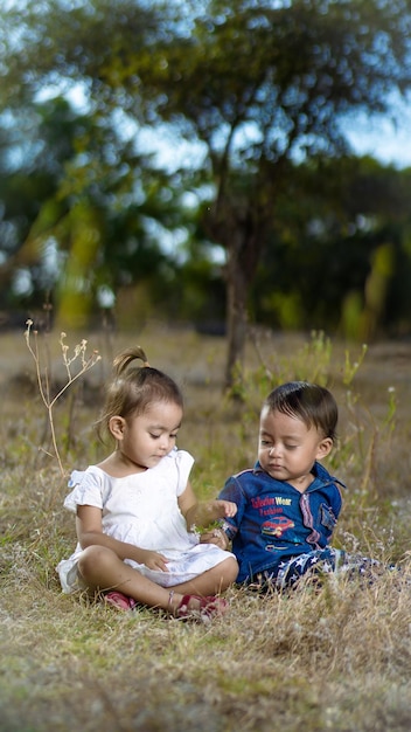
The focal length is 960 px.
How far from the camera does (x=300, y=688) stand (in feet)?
7.78

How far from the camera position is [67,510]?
4.09 m

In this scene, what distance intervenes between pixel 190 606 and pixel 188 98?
5.37 meters

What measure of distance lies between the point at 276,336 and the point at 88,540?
8891mm

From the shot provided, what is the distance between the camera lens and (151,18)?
7895 mm

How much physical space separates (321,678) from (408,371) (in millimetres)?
5855

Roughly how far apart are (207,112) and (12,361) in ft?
13.6

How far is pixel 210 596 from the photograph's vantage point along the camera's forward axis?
3.18 metres

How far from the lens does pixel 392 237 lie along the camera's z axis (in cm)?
1264

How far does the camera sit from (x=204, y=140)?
775cm

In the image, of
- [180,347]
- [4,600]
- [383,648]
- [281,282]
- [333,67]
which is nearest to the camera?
[383,648]

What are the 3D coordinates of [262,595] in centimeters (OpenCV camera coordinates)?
(19, 77, 325)

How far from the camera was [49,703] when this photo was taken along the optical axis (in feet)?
7.14

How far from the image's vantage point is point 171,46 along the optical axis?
7707 mm

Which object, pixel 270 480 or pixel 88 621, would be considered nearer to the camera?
pixel 88 621

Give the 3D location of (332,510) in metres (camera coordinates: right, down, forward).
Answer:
(0.47, 0.53, 3.55)

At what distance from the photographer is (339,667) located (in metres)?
2.55

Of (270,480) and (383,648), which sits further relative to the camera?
(270,480)

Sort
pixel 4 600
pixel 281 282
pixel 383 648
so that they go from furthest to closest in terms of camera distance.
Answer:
pixel 281 282 → pixel 4 600 → pixel 383 648

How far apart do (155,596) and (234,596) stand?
26 cm

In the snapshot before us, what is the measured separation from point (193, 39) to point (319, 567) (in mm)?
5666

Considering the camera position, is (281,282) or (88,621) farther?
(281,282)

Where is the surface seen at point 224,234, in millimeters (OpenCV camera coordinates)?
(155, -1058, 7746)
